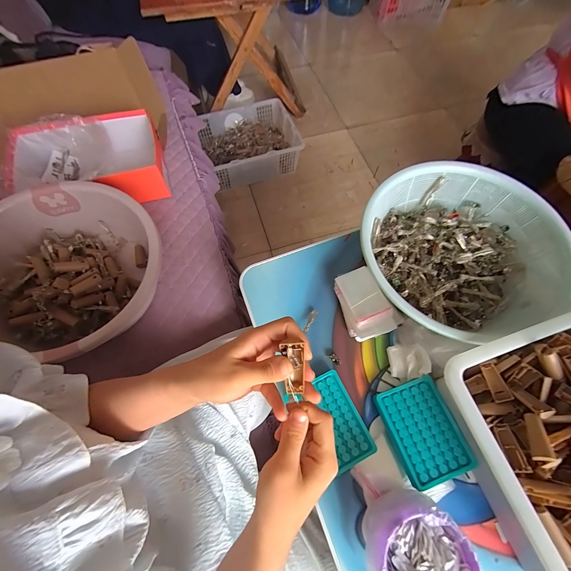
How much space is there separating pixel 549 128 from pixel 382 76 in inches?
39.42

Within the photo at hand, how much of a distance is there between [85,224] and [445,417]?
764mm

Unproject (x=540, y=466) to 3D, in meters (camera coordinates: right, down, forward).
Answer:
(0.289, 0.206, 0.302)

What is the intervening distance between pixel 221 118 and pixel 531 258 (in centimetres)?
124.4

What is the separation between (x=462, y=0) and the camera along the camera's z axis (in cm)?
158.8

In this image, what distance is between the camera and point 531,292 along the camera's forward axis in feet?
1.46

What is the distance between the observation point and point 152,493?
1.012 feet

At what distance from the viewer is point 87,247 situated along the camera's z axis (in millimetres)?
556

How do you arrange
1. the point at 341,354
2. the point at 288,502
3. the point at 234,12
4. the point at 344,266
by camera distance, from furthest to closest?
the point at 234,12, the point at 344,266, the point at 341,354, the point at 288,502

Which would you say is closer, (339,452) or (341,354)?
(339,452)

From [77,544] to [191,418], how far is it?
221 millimetres

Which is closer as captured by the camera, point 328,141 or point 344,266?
point 344,266

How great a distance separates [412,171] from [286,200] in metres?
0.78

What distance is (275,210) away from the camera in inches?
46.68

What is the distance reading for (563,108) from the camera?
78.7 centimetres

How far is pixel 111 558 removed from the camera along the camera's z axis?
0.20 metres

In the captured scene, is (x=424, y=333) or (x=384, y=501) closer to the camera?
(x=384, y=501)

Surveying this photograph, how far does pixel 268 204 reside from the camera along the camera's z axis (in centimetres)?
119.2

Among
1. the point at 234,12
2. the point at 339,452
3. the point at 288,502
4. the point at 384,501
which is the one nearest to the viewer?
the point at 288,502

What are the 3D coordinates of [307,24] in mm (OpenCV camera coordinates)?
(134, -1619, 1644)

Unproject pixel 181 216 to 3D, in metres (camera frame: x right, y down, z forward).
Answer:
(-0.255, -0.170, 0.651)

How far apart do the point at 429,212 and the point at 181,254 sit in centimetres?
53.7

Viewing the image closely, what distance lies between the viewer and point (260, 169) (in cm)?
116.7
